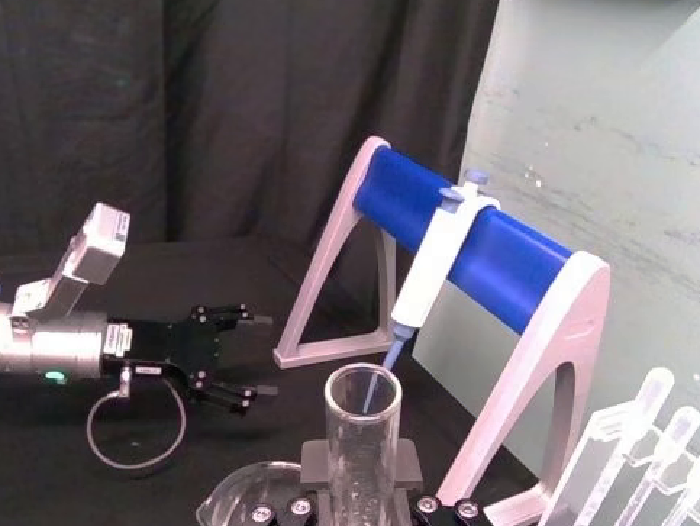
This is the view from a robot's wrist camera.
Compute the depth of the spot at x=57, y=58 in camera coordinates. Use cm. 71 centimetres
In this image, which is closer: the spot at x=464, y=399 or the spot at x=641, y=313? The spot at x=641, y=313
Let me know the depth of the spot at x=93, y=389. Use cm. 58 centimetres
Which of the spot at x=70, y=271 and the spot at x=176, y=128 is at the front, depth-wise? The spot at x=70, y=271
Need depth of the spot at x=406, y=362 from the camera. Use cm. 73 centimetres
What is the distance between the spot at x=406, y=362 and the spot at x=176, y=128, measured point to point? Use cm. 47 centimetres
